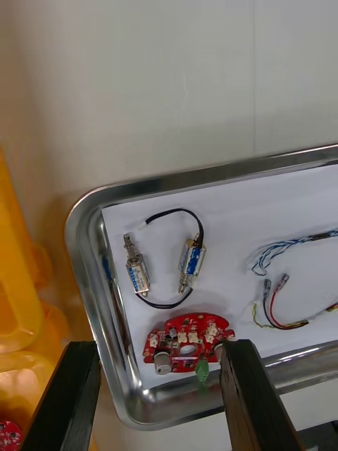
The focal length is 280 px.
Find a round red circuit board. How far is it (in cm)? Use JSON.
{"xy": [202, 335], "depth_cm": 27.3}
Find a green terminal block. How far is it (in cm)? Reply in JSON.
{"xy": [202, 370], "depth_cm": 28.6}
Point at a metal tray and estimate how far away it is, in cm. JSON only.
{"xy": [86, 240], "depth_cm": 21.2}
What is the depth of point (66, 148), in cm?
20.9
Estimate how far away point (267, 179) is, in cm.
24.5
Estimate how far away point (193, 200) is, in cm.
23.9
